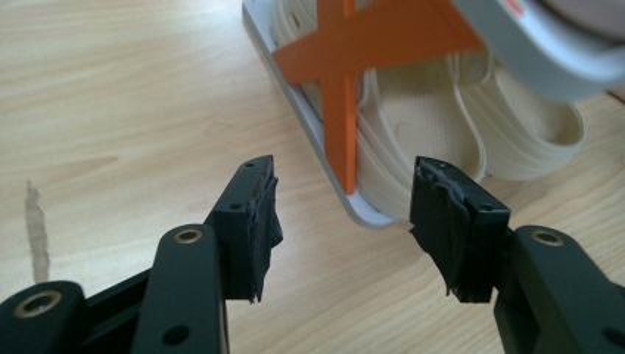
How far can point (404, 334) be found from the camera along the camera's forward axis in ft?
0.720

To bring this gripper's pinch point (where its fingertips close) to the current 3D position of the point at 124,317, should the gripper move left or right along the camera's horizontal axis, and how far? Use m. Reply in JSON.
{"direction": "left", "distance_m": 0.048}

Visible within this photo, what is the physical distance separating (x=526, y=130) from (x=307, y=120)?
0.167 metres

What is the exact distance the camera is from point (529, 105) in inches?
10.60

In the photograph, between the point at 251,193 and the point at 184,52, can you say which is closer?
the point at 251,193

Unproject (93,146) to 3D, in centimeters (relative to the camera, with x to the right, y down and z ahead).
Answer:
(-15.5, -2.2, 22.4)

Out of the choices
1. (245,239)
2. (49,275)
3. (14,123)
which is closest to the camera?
(245,239)

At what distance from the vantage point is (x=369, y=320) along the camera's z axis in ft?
0.714

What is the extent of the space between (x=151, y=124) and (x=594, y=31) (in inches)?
10.09

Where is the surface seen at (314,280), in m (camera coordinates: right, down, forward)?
(0.001, 0.072, 0.221)

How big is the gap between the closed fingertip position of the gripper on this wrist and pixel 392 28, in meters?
0.086

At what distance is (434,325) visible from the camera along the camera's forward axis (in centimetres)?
22.7

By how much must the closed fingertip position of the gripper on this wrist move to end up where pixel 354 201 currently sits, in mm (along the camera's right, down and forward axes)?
(22, 16, 129)

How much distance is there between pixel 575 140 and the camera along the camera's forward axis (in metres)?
0.248

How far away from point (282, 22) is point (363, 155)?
0.141 metres

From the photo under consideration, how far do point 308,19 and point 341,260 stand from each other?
184 mm

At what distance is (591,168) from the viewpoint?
33.3 centimetres

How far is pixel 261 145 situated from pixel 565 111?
0.255 metres

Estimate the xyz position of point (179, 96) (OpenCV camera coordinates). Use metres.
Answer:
(-0.108, -0.065, 0.257)

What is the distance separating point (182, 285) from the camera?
5.8 cm

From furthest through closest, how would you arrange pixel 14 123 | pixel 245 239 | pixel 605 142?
pixel 605 142
pixel 14 123
pixel 245 239

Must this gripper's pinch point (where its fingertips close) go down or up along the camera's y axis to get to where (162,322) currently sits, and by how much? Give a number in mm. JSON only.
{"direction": "down", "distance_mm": 21}

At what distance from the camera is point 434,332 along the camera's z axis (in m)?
0.224

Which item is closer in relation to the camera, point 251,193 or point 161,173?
point 251,193

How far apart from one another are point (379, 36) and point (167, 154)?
0.551ft

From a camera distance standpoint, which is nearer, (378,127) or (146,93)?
(378,127)

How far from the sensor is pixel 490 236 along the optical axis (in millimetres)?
75
